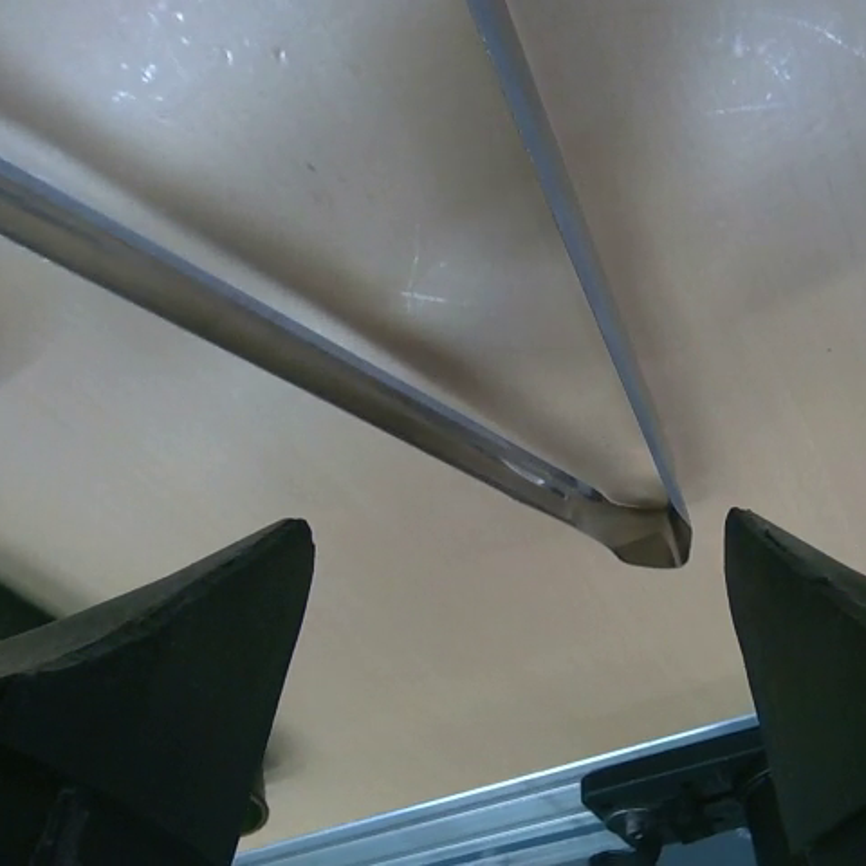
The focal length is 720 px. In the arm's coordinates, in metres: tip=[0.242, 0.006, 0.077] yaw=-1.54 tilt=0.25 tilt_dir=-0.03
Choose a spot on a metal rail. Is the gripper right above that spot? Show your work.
Metal rail: at (6, 199)
Where the gripper would land: (518, 397)
Error right in the image ≈ -0.108 m
Error up in the image ≈ 0.058 m
Image right, in the arm's axes = (cos(yaw), sin(yaw)) = (cos(-1.54), sin(-1.54)) = (0.031, -1.000)
Image up, in the arm's axes = (-sin(yaw), cos(yaw)) = (1.000, 0.031)
Move = error right × image right + error up × image up = -0.108 × (0.031, -1.000) + 0.058 × (1.000, 0.031) = (0.055, 0.110) m
Goal = tip + move = (0.242, 0.006) + (0.055, 0.110) = (0.297, 0.116) m
Distance to move = √(0.055² + 0.110²) = 0.123 m
Lined up (within 0.02 m)? 0.123 ≥ 0.02, so no
